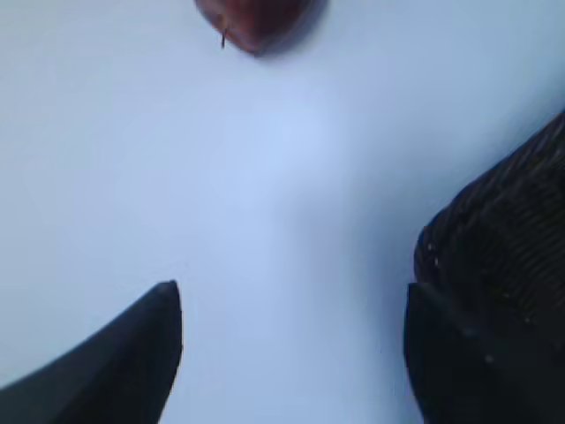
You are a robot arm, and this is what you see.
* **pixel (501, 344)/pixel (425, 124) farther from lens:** pixel (425, 124)
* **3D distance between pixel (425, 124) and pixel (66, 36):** 290 millimetres
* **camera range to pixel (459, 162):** 333 millimetres
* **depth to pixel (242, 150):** 346 millimetres
